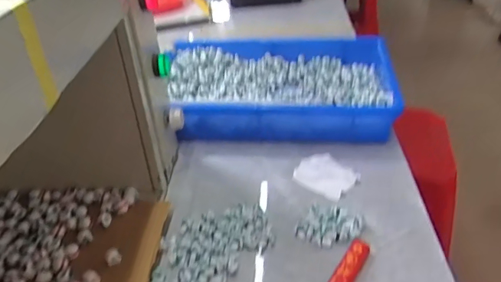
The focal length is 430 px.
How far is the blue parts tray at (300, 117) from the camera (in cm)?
67.6
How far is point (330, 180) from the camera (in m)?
0.526
